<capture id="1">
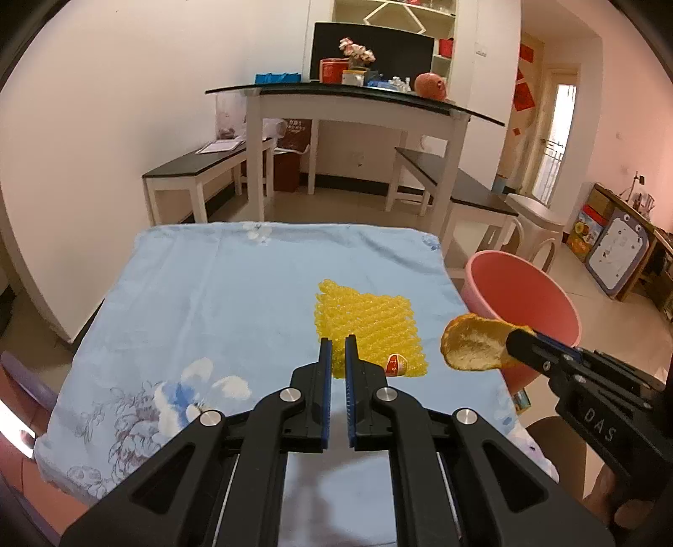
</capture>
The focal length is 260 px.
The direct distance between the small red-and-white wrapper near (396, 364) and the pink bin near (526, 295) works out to 15.6 inches.
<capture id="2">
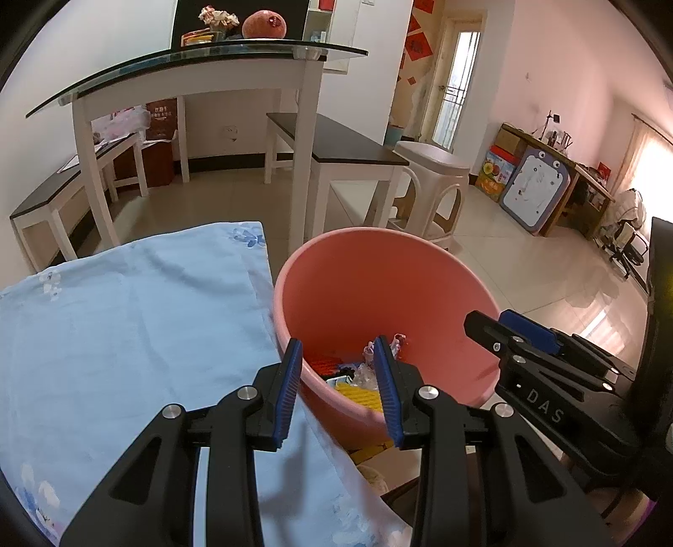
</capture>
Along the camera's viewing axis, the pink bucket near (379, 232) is 11.5 inches out.
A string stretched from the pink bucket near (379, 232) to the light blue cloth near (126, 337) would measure 11.5 inches.
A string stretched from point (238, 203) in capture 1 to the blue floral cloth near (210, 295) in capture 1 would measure 60.0 inches.
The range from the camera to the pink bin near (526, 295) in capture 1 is 15.1 inches.
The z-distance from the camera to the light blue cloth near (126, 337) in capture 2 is 7.0 inches.
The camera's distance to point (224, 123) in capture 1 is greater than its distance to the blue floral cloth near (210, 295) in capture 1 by 39.7 inches.
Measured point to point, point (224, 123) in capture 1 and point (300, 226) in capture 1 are 55.6 inches apart.
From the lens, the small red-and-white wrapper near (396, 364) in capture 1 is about 5.6 inches away.
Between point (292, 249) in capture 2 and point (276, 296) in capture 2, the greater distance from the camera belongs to point (292, 249) in capture 2.
